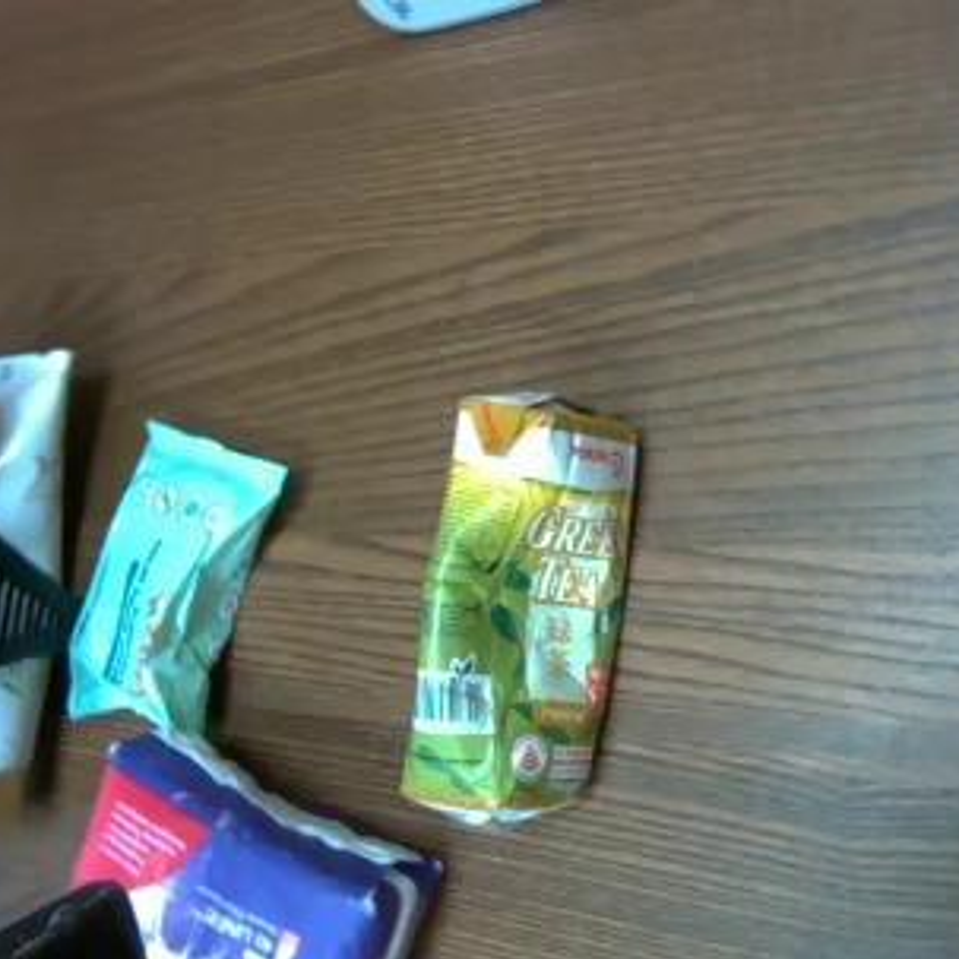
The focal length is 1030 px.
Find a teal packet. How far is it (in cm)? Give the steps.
Position in the image: (194, 507)
Edge pixels: (100, 564), (235, 608)
Apparent size = √((235 - 100)² + (608 - 564)²) = 142 px
True size ≈ 5.9 cm
Depth = focal length × true size / apparent size = 1030 × 5.9 / 142 = 42.8 cm
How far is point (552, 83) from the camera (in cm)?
39.9
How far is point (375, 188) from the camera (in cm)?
42.7
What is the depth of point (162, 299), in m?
0.469
